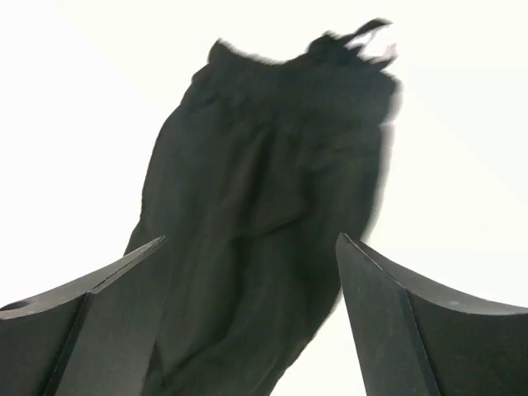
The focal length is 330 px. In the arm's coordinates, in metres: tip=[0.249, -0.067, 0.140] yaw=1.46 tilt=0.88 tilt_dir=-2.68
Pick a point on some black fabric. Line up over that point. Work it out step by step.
Black fabric: at (265, 167)
Spot straight below the gripper: (335, 206)
Offset right in the picture ≈ -0.052 m
Offset up in the picture ≈ 0.026 m
Picture right, in the arm's axes = (cos(yaw), sin(yaw)) = (cos(1.46), sin(1.46)) = (0.111, 0.994)
Picture up, in the arm's axes = (-sin(yaw), cos(yaw)) = (-0.994, 0.111)
Move = offset right × picture right + offset up × picture up = -0.052 × (0.111, 0.994) + 0.026 × (-0.994, 0.111) = (-0.032, -0.049) m
Goal = tip + move = (0.249, -0.067) + (-0.032, -0.049) = (0.217, -0.116) m
Distance to move = √((-0.032)² + (-0.049)²) = 0.059 m
Lined up to begin with (within 0.02 m)? 0.059 ≥ 0.02, so no
